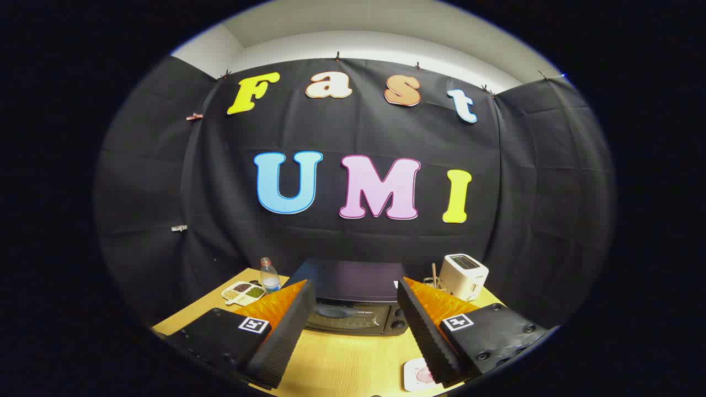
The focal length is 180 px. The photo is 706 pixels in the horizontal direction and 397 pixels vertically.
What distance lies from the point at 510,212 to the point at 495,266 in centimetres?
40.8

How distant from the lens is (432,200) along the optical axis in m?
0.84

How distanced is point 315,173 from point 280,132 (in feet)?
1.04

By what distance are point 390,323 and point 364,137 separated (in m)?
0.85

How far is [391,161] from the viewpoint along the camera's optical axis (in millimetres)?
820

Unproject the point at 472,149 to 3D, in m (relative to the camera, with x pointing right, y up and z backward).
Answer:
(0.670, 0.375, -0.847)

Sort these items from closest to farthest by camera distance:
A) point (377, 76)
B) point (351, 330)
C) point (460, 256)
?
1. point (351, 330)
2. point (460, 256)
3. point (377, 76)

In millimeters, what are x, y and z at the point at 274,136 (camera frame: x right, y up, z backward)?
(-412, 398, -774)

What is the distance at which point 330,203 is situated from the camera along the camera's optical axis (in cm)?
81.2

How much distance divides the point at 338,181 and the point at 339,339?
0.71 meters

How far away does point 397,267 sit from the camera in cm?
55.0

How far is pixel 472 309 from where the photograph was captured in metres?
0.07

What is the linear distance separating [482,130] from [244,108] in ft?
4.77

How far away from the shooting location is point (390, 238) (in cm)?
83.4

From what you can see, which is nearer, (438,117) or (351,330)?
(351,330)

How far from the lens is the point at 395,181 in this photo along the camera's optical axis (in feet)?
2.70

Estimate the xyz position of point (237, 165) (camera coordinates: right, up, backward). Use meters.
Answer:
(-0.620, 0.239, -0.769)

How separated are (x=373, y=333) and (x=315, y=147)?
0.86m

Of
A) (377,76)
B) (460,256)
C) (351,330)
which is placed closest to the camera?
(351,330)

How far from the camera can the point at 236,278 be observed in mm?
647

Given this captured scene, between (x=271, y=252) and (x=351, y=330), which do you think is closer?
(x=351, y=330)

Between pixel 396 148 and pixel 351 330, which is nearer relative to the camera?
pixel 351 330

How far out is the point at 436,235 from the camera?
2.789 ft
